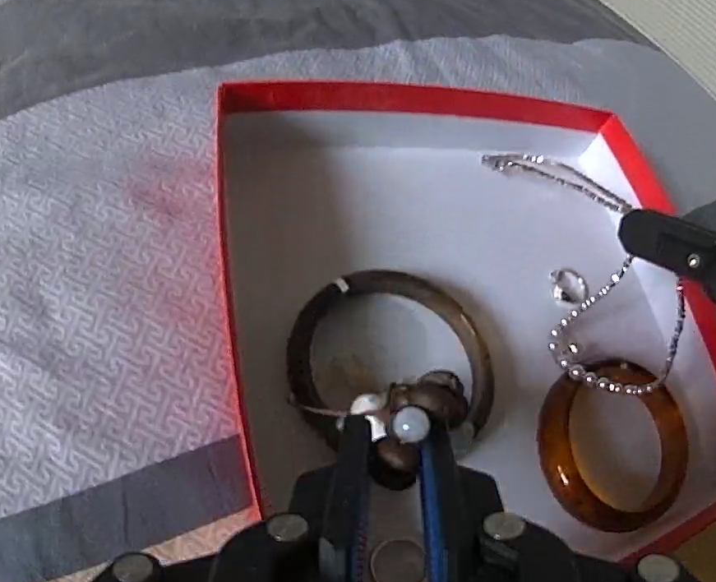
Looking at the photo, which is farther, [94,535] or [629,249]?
[629,249]

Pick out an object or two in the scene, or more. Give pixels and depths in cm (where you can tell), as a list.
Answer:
- dark bangle [321, 321]
- red box [644, 172]: 22.3 cm
- amber bangle [675, 427]
- bedspread [34, 255]: 17.0 cm
- beaded bracelet [416, 394]

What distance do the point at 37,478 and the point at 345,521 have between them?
118 millimetres

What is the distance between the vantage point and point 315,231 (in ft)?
0.66

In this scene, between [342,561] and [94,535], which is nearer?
[342,561]

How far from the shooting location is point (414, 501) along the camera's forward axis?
0.515 ft

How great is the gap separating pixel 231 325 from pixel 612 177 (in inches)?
8.52

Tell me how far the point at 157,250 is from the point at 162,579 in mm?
141

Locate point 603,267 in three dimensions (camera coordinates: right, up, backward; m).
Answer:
(0.122, 0.012, -0.231)

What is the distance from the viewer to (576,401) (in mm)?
189

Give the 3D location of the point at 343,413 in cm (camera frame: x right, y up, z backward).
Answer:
(-0.5, -4.0, -16.3)

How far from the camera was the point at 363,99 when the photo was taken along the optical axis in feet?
0.68

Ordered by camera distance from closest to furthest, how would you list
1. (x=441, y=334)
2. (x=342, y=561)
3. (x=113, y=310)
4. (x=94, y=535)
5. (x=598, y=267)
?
1. (x=342, y=561)
2. (x=94, y=535)
3. (x=113, y=310)
4. (x=441, y=334)
5. (x=598, y=267)

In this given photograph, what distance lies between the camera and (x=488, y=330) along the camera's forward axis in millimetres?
198

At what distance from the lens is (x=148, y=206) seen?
0.19 meters

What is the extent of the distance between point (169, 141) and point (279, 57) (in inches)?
3.43

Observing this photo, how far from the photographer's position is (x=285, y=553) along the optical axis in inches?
2.73

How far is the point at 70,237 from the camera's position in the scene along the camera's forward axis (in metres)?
0.18
